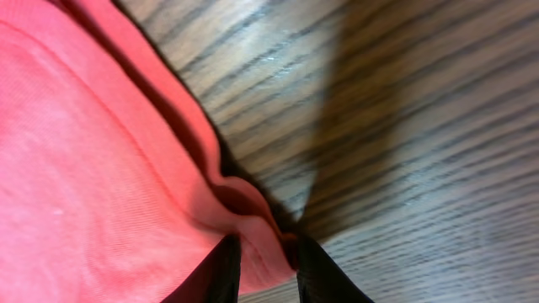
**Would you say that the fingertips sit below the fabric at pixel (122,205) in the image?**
yes

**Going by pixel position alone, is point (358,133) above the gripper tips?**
yes

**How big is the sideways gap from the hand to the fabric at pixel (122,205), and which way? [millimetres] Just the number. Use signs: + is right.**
-55

